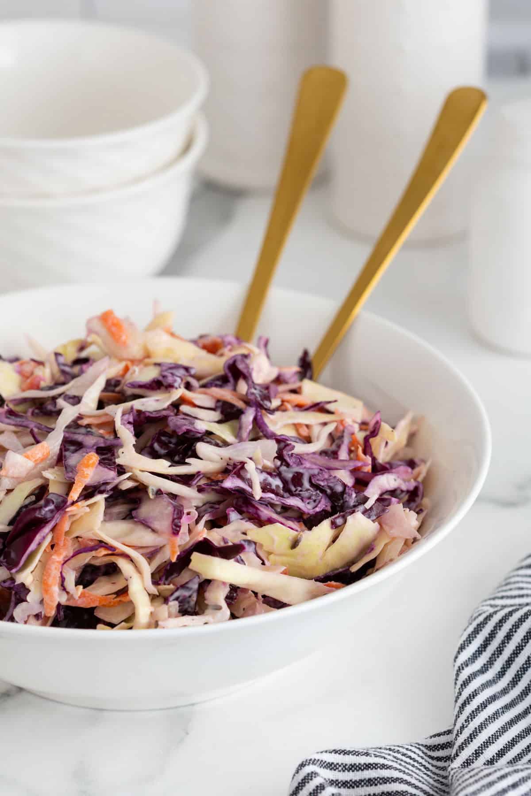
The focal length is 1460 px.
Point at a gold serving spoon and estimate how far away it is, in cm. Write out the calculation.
Pixel: (408, 208)
Edge pixels: (314, 377), (477, 88)
Span in pixels = √((477 − 314)² + (377 − 88)²) = 332 px
True span ≈ 15.7 cm
Depth = focal length × true span ÷ span in pixels = 1460 × 15.7 ÷ 332 = 69.0 cm
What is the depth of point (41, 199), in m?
0.733
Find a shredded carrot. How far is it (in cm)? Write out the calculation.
Pixel: (55, 568)
Edge pixels: (46, 615), (63, 515)
Span in pixels = √((63 − 46)² + (615 − 515)²) = 101 px
True span ≈ 3.7 cm
Depth = focal length × true span ÷ span in pixels = 1460 × 3.7 ÷ 101 = 53.5 cm
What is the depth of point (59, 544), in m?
0.531
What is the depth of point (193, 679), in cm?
51.7
